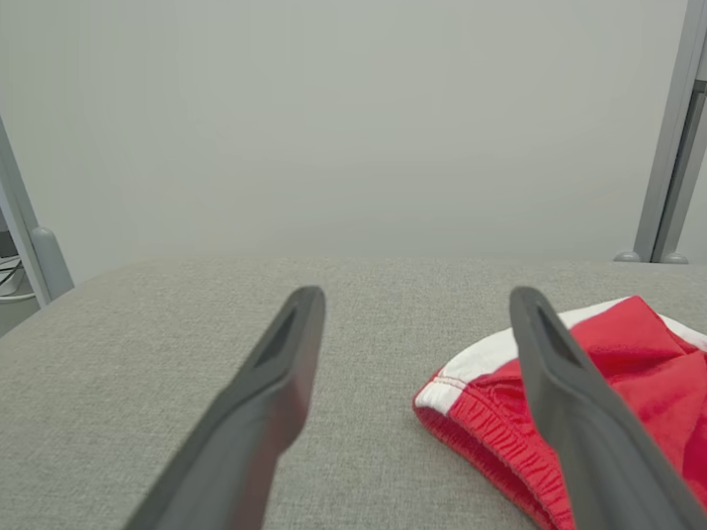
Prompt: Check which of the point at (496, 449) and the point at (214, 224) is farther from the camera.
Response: point at (214, 224)

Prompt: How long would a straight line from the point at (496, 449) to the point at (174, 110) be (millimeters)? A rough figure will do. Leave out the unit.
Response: 719

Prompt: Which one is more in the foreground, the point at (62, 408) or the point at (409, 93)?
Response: point at (62, 408)

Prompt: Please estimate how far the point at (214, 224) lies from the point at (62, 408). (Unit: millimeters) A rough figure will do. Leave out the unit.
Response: 562

